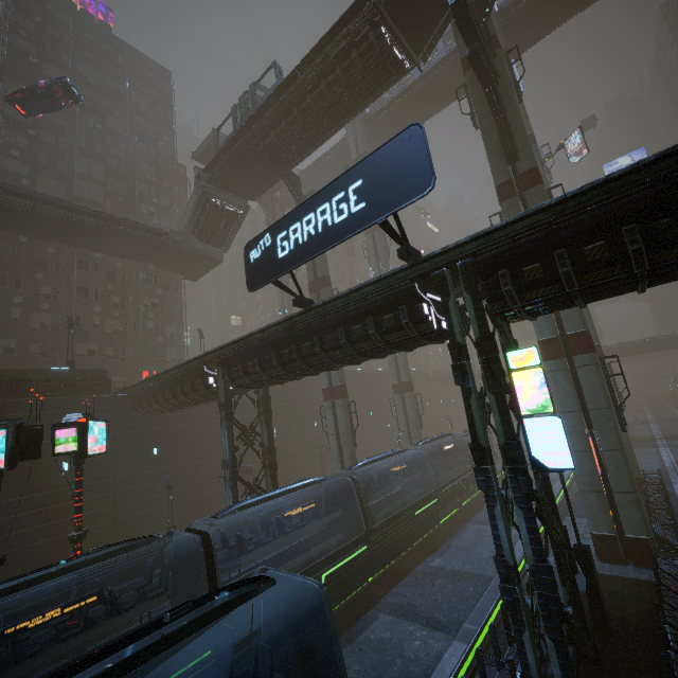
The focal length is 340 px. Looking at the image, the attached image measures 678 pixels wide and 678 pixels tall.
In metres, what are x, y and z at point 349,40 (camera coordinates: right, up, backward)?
(0.59, 17.61, -20.02)

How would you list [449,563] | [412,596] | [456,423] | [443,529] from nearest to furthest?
[412,596]
[449,563]
[443,529]
[456,423]

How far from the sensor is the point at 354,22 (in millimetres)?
19391

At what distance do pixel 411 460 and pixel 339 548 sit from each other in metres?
9.58

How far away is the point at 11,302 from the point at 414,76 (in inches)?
1815

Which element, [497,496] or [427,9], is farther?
[427,9]

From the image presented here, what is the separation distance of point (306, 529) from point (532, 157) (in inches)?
855

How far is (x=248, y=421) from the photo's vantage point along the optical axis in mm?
33875

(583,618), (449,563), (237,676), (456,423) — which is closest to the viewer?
(237,676)

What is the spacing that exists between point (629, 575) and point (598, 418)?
6.22 m

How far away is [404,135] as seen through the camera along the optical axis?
8766mm

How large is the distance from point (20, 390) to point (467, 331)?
27.7m

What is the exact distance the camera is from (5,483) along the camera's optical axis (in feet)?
67.4

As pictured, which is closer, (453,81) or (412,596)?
(412,596)

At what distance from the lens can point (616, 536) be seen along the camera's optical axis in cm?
1480

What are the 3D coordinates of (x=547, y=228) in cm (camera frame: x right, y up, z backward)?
(561, 298, -914)

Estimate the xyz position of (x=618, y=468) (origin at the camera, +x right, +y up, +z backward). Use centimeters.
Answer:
(1230, -572, -1494)

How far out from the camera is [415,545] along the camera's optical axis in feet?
72.2

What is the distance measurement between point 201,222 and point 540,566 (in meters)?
33.5

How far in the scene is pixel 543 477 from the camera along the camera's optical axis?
35.5ft

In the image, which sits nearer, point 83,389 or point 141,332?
point 83,389

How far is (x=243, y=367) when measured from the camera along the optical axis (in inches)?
661

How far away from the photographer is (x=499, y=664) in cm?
1002
